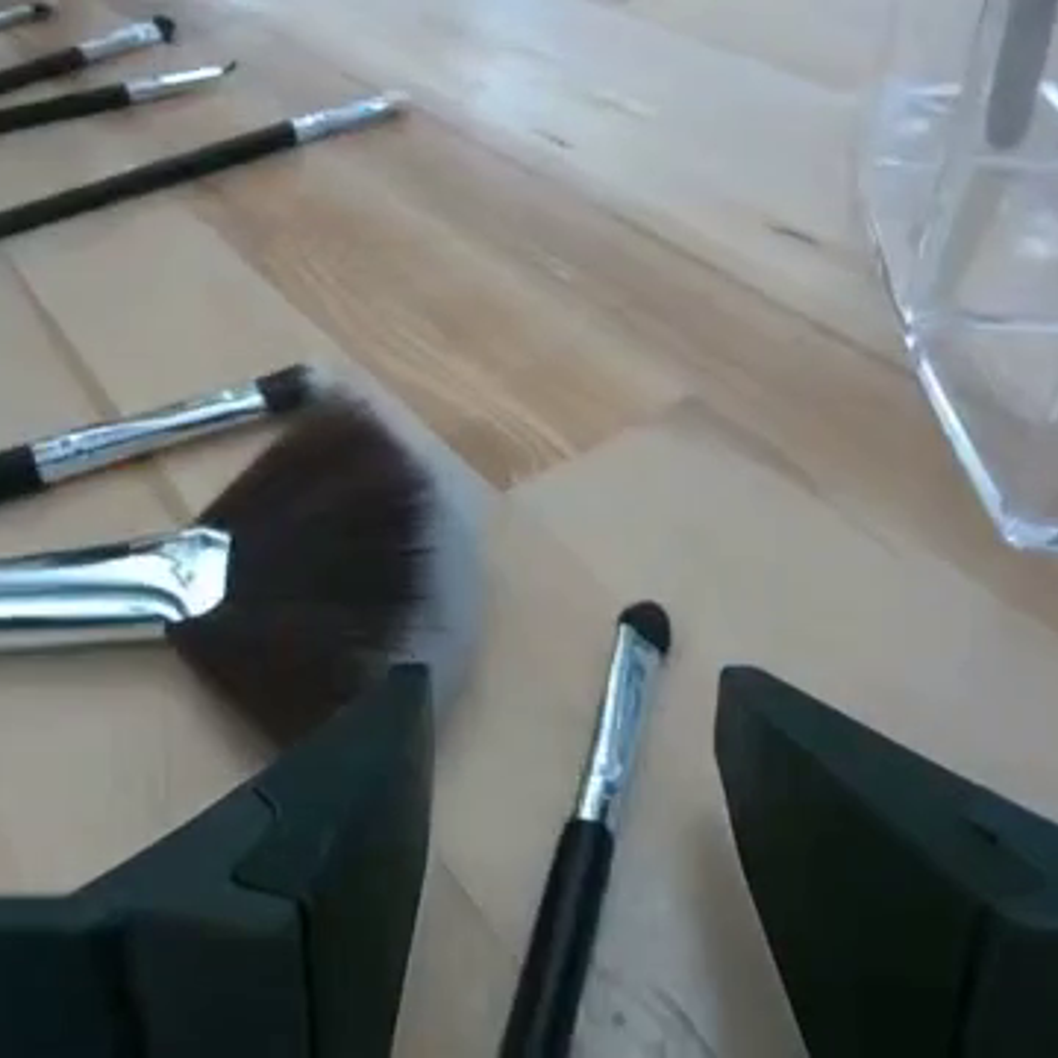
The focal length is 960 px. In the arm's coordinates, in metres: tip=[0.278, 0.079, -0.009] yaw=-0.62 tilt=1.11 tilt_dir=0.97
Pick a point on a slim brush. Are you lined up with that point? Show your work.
Slim brush: at (592, 771)
Going straight down, the gripper lands at: (572, 765)
Error right in the image ~ 0.003 m
Error up in the image ~ -0.002 m
Image right, in the arm's axes = (cos(yaw), sin(yaw)) = (cos(-0.62), sin(-0.62)) = (0.814, -0.581)
Image up, in the arm's axes = (-sin(yaw), cos(yaw)) = (0.581, 0.814)
Move = error right * image right + error up * image up = 0.003 * (0.814, -0.581) + (-0.002) * (0.581, 0.814) = (0.001, -0.003) m
Target = tip + move = (0.278, 0.079) + (0.001, -0.003) = (0.279, 0.076) m
Distance to move = sqrt(0.001**2 + (-0.003)**2) = 0.003 m
Lined up (within 0.02 m)? 0.003 < 0.02, so yes
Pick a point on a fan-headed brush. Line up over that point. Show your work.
Fan-headed brush: at (72, 601)
Going straight down, the gripper lands at: (572, 765)
Error right in the image ~ -0.069 m
Error up in the image ~ 0.023 m
Image right, in the arm's axes = (cos(yaw), sin(yaw)) = (cos(-0.62), sin(-0.62)) = (0.814, -0.581)
Image up, in the arm's axes = (-sin(yaw), cos(yaw)) = (0.581, 0.814)
Move = error right * image right + error up * image up = -0.069 * (0.814, -0.581) + 0.023 * (0.581, 0.814) = (-0.043, 0.059) m
Target = tip + move = (0.278, 0.079) + (-0.043, 0.059) = (0.235, 0.138) m
Distance to move = sqrt((-0.043)**2 + 0.059**2) = 0.073 m
Lined up already (within 0.02 m)? 0.073 >= 0.02, so no
